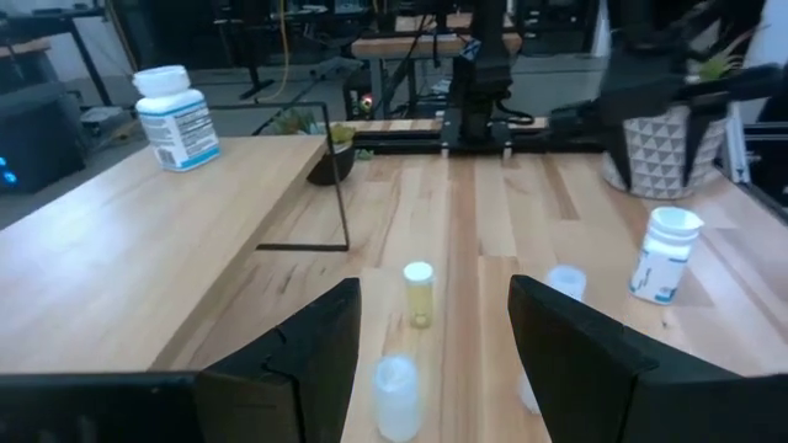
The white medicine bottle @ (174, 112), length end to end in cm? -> 8.7
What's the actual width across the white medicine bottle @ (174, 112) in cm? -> 5.5
